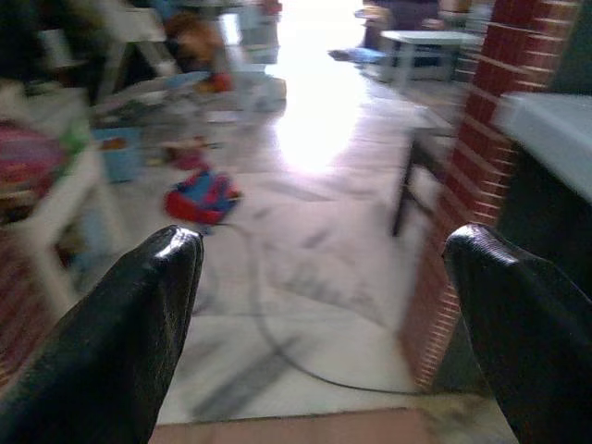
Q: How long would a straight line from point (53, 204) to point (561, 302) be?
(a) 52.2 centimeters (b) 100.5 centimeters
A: (b)
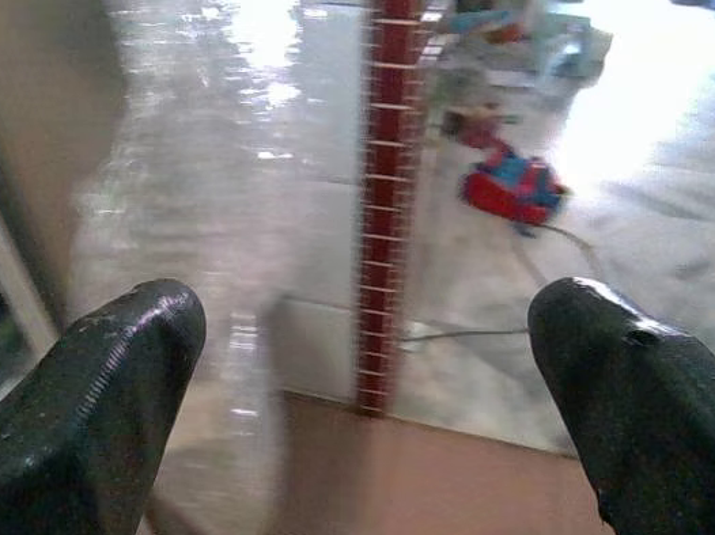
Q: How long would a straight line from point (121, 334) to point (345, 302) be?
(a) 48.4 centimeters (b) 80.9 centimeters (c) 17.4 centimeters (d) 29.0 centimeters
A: (b)
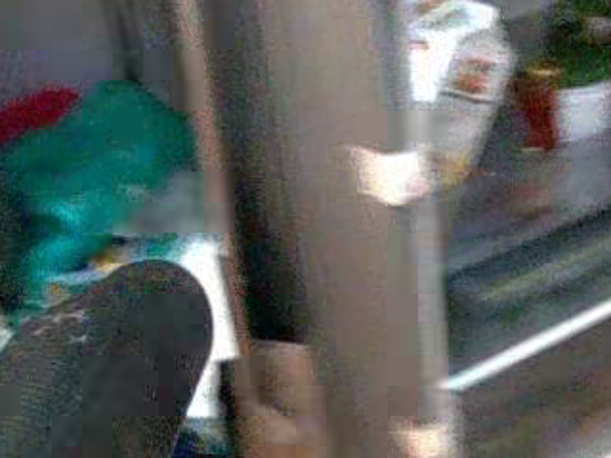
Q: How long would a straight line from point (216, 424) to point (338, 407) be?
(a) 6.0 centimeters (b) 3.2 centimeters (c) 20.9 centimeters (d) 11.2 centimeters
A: (c)
